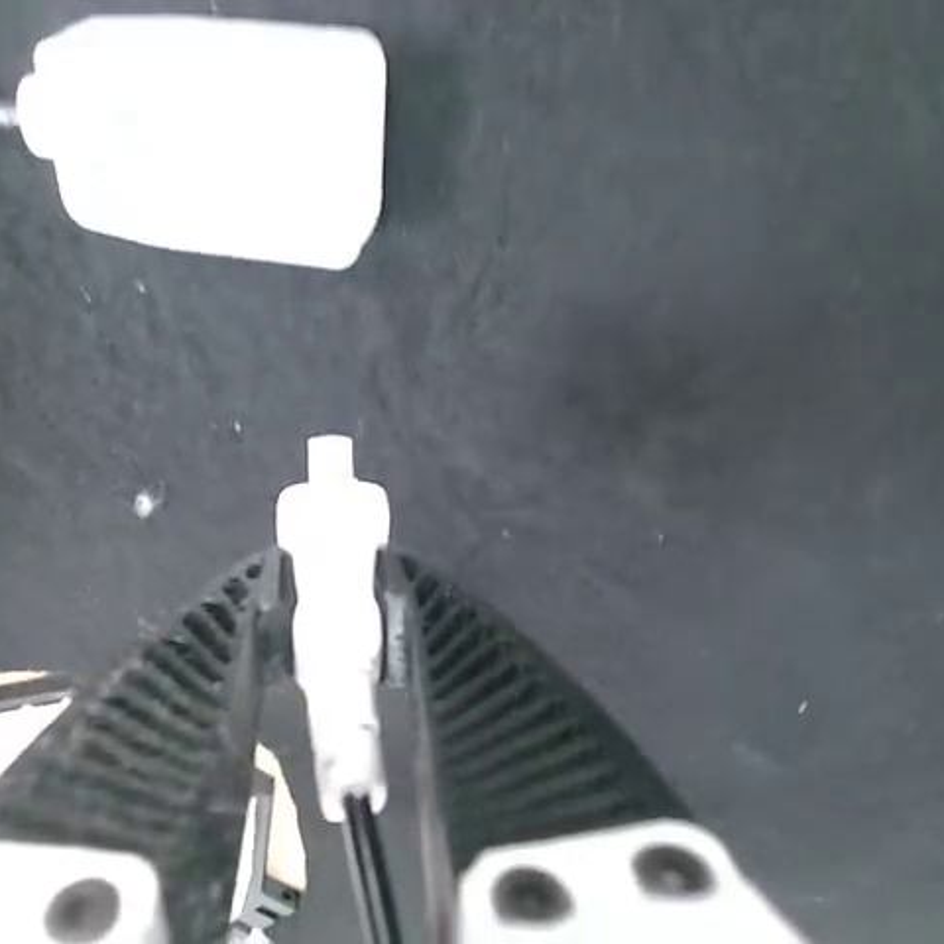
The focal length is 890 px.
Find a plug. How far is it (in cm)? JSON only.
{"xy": [333, 520], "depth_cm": 13.1}
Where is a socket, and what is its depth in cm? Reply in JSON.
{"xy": [209, 138], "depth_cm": 13.3}
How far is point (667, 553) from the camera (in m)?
0.19
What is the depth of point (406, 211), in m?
0.15
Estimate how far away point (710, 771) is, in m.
0.22
